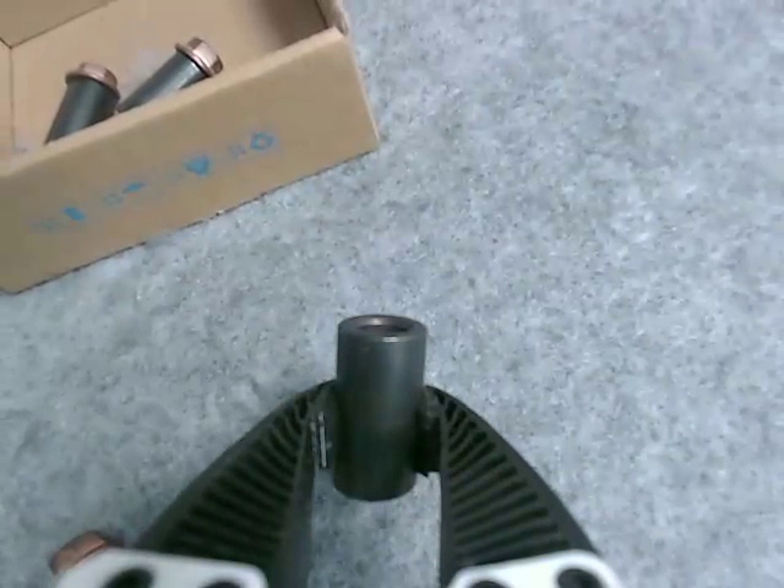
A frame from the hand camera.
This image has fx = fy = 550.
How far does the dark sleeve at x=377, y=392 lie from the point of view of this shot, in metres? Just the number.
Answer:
0.115
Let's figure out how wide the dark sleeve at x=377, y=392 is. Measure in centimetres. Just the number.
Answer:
1.9
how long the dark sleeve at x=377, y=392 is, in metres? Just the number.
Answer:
0.040
